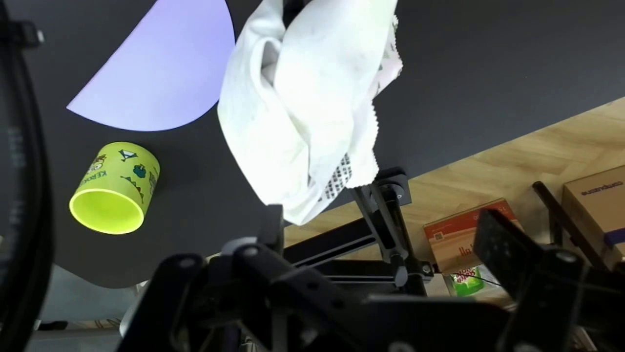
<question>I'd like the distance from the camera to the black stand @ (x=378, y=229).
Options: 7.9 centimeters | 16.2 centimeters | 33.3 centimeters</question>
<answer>33.3 centimeters</answer>
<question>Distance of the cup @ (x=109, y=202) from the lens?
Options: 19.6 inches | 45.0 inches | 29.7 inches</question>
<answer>19.6 inches</answer>
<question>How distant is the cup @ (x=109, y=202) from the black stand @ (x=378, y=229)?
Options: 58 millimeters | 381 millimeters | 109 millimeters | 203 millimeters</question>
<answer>381 millimeters</answer>
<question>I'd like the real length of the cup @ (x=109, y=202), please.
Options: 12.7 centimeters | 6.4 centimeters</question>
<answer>12.7 centimeters</answer>
